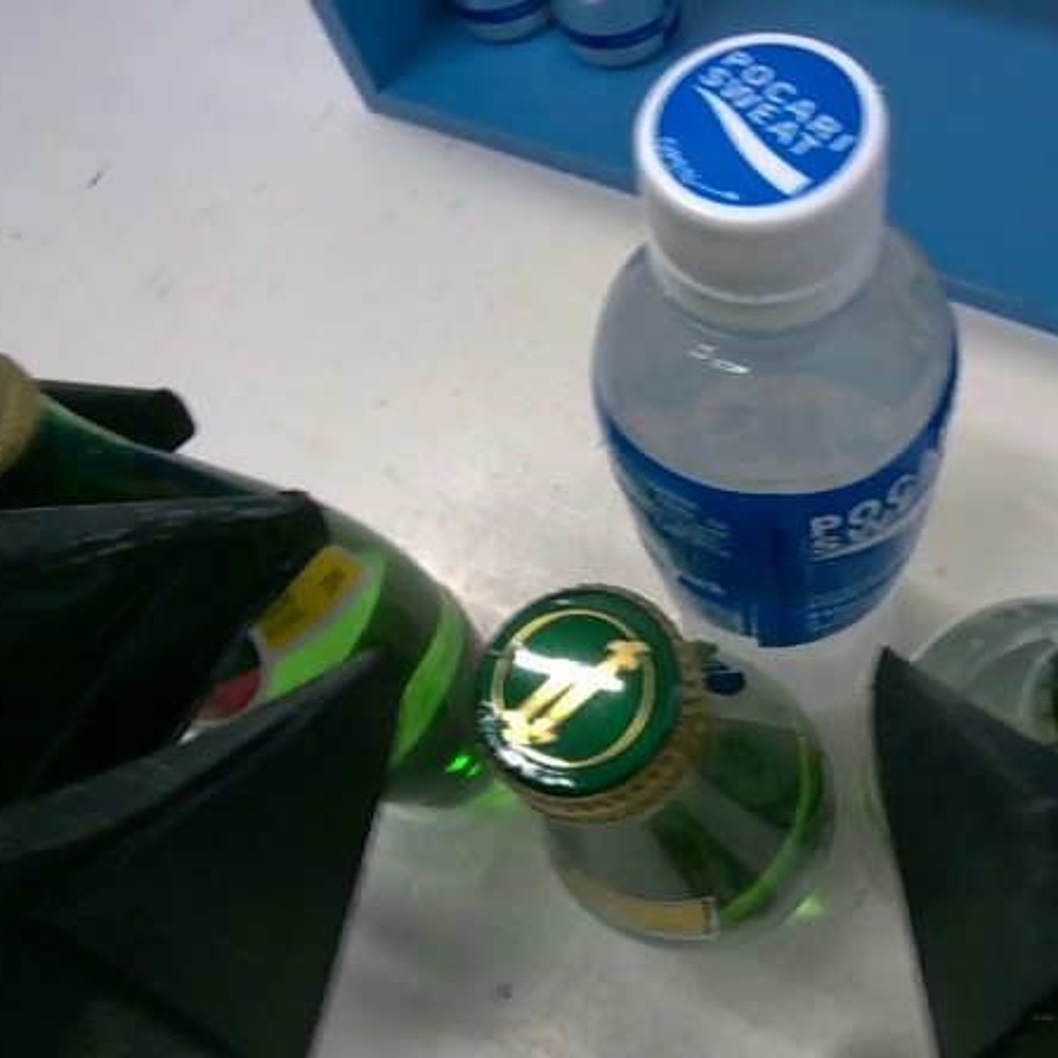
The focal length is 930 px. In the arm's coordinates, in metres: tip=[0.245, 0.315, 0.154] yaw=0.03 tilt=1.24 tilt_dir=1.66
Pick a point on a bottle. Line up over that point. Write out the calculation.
Bottle: pixel (669, 761)
Where the gripper would land: (631, 677)
Error right in the picture: about 0.012 m
Error up in the picture: about -0.018 m
Picture right, in the arm's axes = (cos(yaw), sin(yaw)) = (cos(0.03), sin(0.03)) = (1.000, 0.030)
Picture up, in the arm's axes = (-sin(yaw), cos(yaw)) = (-0.030, 1.000)
Move = error right * picture right + error up * picture up = 0.012 * (1.000, 0.030) + (-0.018) * (-0.030, 1.000) = (0.013, -0.018) m
New position = tip + move = (0.245, 0.315) + (0.013, -0.018) = (0.258, 0.297) m
Length of the move = sqrt(0.013^2 + (-0.018)^2) = 0.022 m
Lined up before the move (within 0.02 m)? 0.022 >= 0.02, so no
